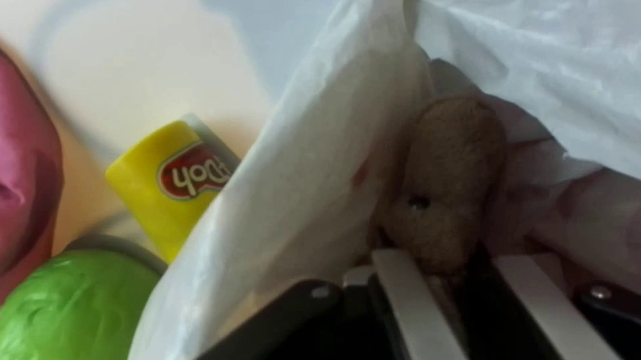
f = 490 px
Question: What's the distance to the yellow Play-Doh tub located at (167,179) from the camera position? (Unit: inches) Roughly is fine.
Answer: 7 inches

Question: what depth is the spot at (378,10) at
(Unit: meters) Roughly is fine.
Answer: 0.15 meters

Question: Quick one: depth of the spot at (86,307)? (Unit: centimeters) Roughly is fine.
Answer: 20 centimeters

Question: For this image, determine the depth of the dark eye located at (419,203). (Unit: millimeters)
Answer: 138 millimeters

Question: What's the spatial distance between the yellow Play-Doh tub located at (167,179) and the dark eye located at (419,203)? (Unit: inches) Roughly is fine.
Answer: 4 inches

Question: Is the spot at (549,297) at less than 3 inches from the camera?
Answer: no

